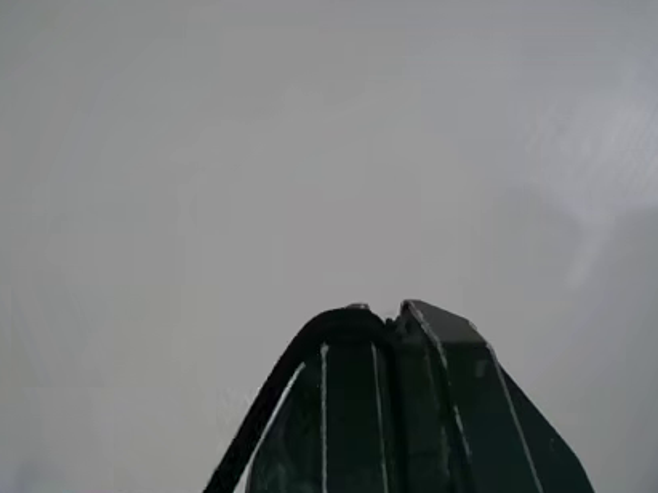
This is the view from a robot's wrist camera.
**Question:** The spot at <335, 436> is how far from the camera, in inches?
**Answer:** 2.7 inches

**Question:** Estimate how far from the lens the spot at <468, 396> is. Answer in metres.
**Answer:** 0.071 metres

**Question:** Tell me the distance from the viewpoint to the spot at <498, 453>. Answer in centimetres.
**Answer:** 6.5 centimetres

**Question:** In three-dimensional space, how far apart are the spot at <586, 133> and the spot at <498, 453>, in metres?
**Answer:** 0.602 metres

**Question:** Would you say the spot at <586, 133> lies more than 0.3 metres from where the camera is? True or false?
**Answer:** True

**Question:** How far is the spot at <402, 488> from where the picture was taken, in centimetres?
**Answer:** 6.4 centimetres

